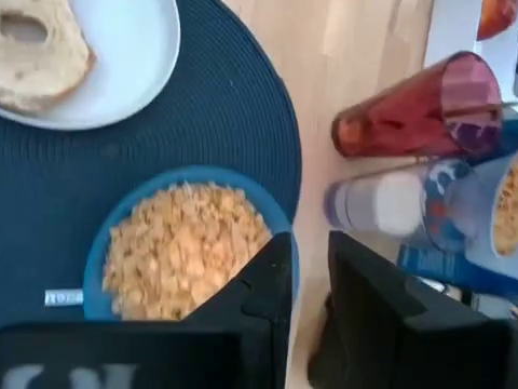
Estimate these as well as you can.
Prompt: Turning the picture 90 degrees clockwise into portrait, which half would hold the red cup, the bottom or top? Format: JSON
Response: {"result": "bottom"}

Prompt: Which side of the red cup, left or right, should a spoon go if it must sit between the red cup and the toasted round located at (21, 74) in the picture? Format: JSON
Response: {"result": "left"}

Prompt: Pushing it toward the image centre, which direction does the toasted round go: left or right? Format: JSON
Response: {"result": "right"}

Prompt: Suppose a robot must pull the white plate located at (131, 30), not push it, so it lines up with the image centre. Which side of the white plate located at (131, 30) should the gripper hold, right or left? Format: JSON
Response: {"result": "right"}

